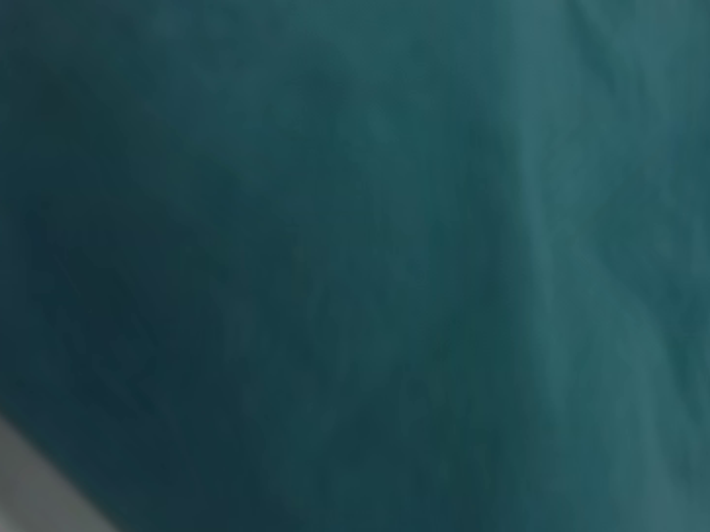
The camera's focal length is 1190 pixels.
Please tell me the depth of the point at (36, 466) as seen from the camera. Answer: 174 mm
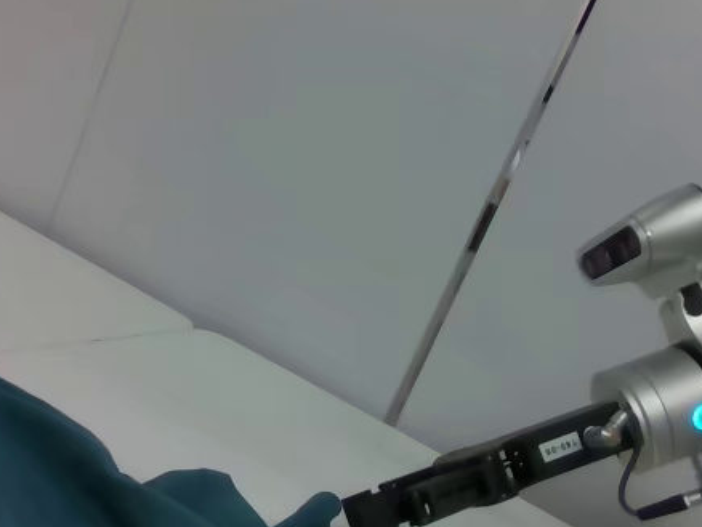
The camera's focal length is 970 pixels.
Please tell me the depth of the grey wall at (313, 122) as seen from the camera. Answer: 852 mm
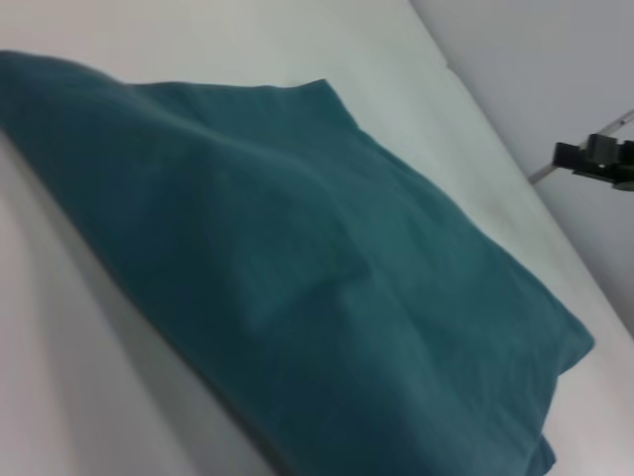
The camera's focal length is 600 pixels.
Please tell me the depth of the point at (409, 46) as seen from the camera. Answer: 733 mm
